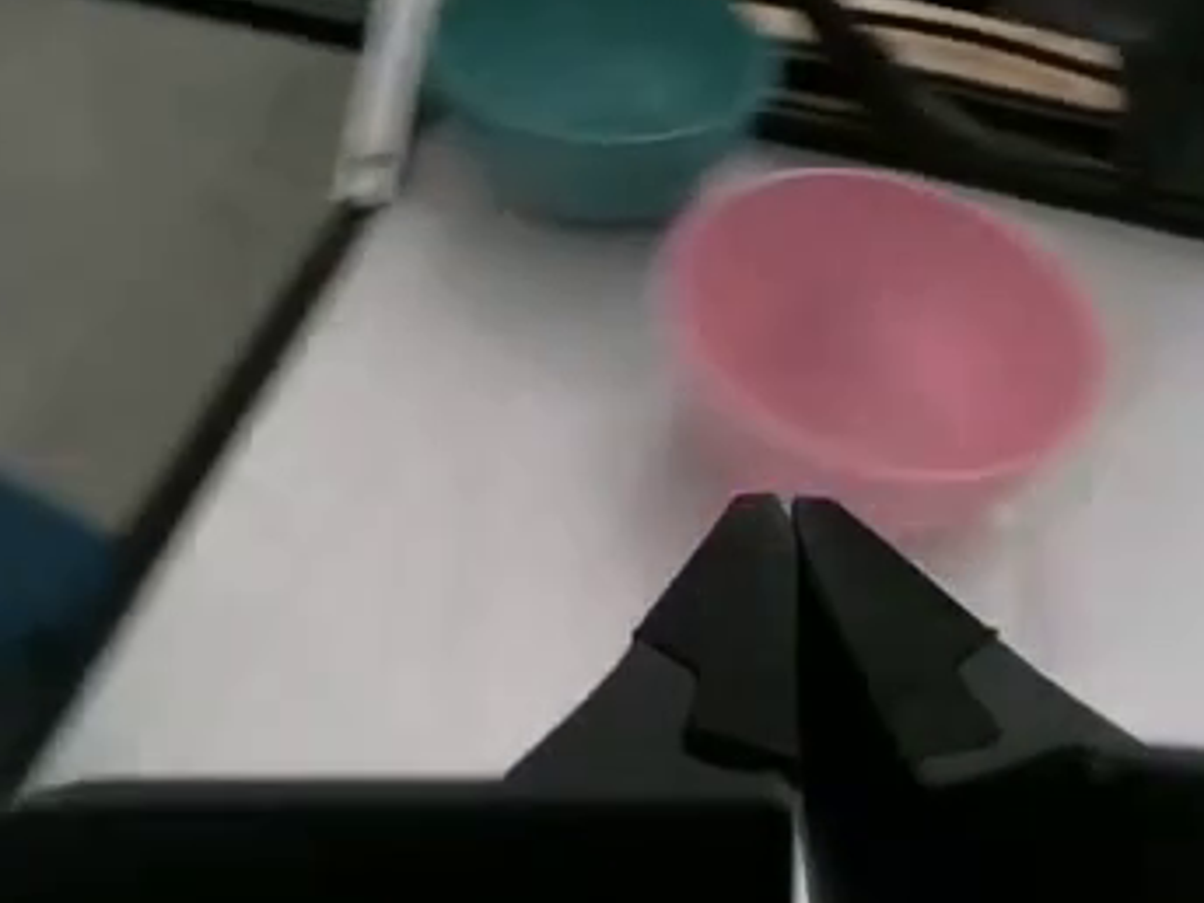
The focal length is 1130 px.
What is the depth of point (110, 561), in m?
0.35
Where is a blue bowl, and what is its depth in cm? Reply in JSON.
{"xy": [600, 71], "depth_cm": 54.1}
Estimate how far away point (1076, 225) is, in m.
0.55
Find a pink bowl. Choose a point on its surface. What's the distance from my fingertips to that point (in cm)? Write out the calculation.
Where the fingertips would meet: at (760, 550), depth ≈ 10.9 cm
Pink bowl: at (890, 337), depth ≈ 44.7 cm
Ahead = object depth - fingertip depth = 44.7 - 10.9 = 33.8 cm
Right of the fingertips ≈ 8.5 cm
Down from the fingertips ≈ -2.7 cm
Total distance = √(ahead² + right² + down²) = √(33.8² + 8.5² + (-2.7)²) = 35.0 cm
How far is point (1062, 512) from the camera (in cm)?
42.4
